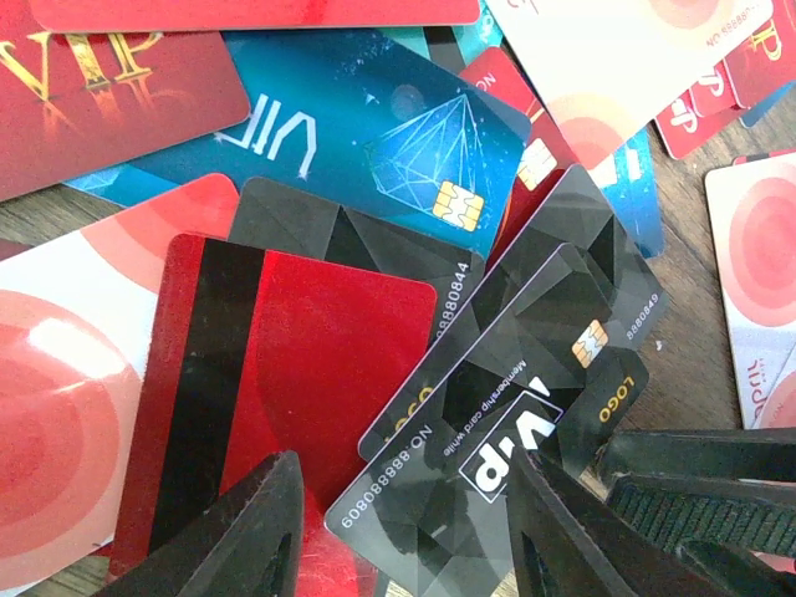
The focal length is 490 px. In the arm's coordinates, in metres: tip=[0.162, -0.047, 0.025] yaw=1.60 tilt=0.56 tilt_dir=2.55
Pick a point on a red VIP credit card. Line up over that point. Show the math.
Red VIP credit card: at (493, 74)
Spot straight below the gripper: (389, 464)
Offset right in the image ≈ 0.026 m
Offset up in the image ≈ 0.087 m
Image right, in the arm's axes = (cos(yaw), sin(yaw)) = (cos(1.60), sin(1.60)) = (-0.029, 1.000)
Image up, in the arm's axes = (-sin(yaw), cos(yaw)) = (-1.000, -0.029)
Move = offset right × image right + offset up × image up = 0.026 × (-0.029, 1.000) + 0.087 × (-1.000, -0.029) = (-0.088, 0.023) m
New position = tip + move = (0.162, -0.047) + (-0.088, 0.023) = (0.074, -0.024) m
Length of the move = √((-0.088)² + 0.023²) = 0.091 m
Lined up before moving (within 0.02 m)? 0.091 ≥ 0.02, so no
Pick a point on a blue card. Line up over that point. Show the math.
Blue card: at (623, 177)
Spot straight below the gripper: (389, 464)
Offset right in the image ≈ 0.071 m
Offset up in the image ≈ 0.069 m
Image right, in the arm's axes = (cos(yaw), sin(yaw)) = (cos(1.60), sin(1.60)) = (-0.029, 1.000)
Image up, in the arm's axes = (-sin(yaw), cos(yaw)) = (-1.000, -0.029)
Move = offset right × image right + offset up × image up = 0.071 × (-0.029, 1.000) + 0.069 × (-1.000, -0.029) = (-0.071, 0.069) m
New position = tip + move = (0.162, -0.047) + (-0.071, 0.069) = (0.091, 0.022) m
Length of the move = √((-0.071)² + 0.069²) = 0.099 m
Lined up before moving (within 0.02 m)? 0.099 ≥ 0.02, so no
